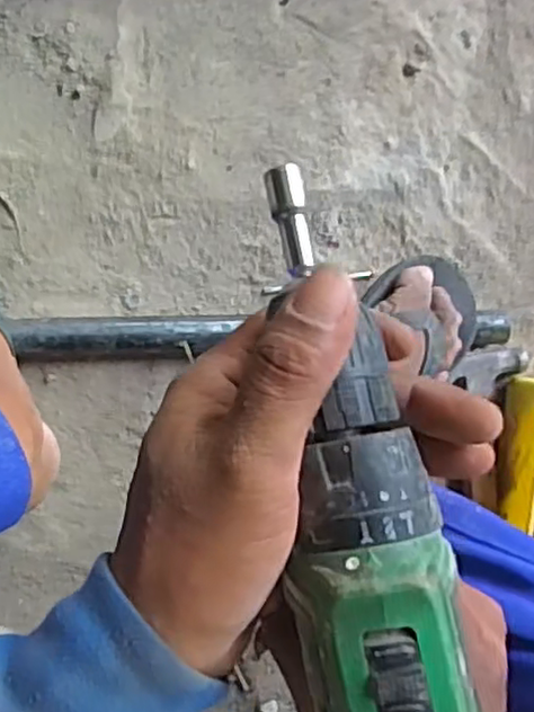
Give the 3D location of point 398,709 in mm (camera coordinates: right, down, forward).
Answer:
(34, 97, 208)

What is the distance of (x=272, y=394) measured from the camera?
20.8 centimetres

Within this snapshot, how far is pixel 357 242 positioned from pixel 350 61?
0.153m

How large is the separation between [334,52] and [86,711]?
593mm

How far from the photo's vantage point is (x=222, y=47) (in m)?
0.625

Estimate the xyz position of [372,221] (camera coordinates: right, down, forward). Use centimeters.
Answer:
(8.3, -11.5, 67.7)

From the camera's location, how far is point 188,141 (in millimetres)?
611

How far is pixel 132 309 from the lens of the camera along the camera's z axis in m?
0.602

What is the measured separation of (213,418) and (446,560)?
0.256 ft

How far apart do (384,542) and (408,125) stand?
0.538 m

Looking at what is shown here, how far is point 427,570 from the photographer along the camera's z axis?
0.214 meters

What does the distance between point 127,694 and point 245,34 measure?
0.562 meters

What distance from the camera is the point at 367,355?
231mm

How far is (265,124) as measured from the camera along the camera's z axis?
0.633m

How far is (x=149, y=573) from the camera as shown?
0.208m

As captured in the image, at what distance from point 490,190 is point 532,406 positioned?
19.4 cm

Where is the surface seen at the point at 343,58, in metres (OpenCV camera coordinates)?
(0.056, -0.252, 0.667)

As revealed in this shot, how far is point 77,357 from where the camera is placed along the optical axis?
554 mm
